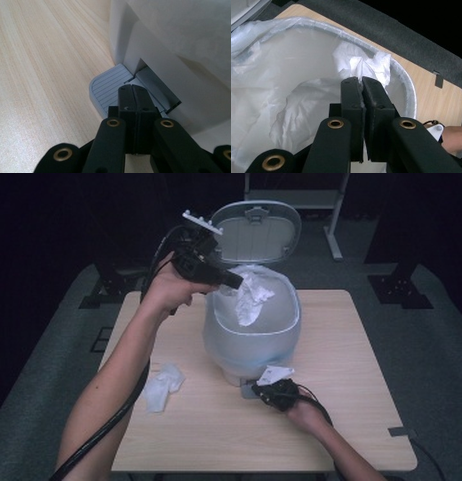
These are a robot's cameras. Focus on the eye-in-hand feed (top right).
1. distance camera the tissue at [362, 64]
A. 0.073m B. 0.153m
B.
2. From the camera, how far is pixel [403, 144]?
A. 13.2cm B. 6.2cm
B.
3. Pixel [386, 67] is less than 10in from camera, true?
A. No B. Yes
B.
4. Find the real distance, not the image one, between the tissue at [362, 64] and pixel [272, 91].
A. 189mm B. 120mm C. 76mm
A.
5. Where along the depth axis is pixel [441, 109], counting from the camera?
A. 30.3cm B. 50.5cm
B.
